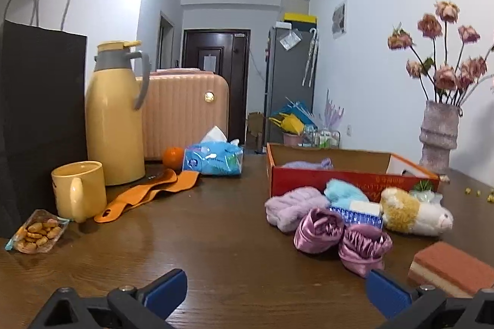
Prompt: Which fits the blank to make this true, closer to or farther from: 'the snack packet at column 37, row 231 is ___ the camera than the tissue pack'?
Response: closer to

Prompt: If one sentence says the yellow mug is not left of centre and another says the yellow mug is not right of centre, which sentence is wrong, the first or the second?
Response: the first

Prompt: Working left-to-right across the frame, which of the brown-topped sponge and the tissue pack gets handled last, the tissue pack or the brown-topped sponge?
Response: the brown-topped sponge

Prompt: If the yellow mug is ranked as more distant from the camera than the tissue pack, is that ranking wrong or correct?
Response: wrong

Prompt: If the yellow thermos and the brown-topped sponge were both pushed rightward across the camera's view, which of the yellow thermos or the brown-topped sponge would be in the lead?
Response: the brown-topped sponge

Prompt: A point further along the ray from the tissue pack past the yellow mug lies on which side of the yellow mug, right or left?
Response: left

